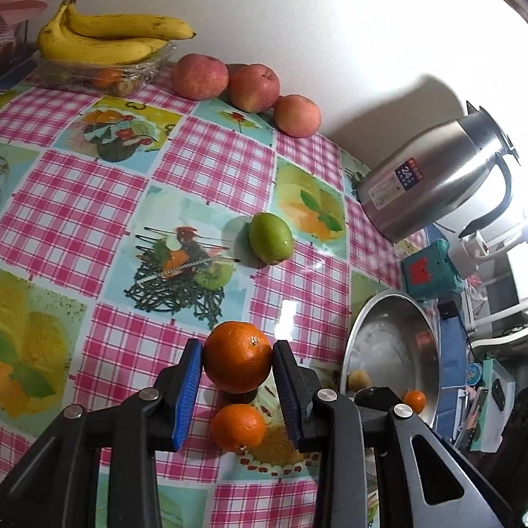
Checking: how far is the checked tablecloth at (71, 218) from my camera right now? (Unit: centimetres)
18.5 cm
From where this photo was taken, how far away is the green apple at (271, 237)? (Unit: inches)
8.7 in
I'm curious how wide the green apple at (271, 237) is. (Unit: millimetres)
39 mm
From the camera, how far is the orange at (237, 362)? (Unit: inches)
4.3 in
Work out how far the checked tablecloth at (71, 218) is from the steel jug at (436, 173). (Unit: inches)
16.7 in
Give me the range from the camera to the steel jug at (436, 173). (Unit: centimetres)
24.4 cm
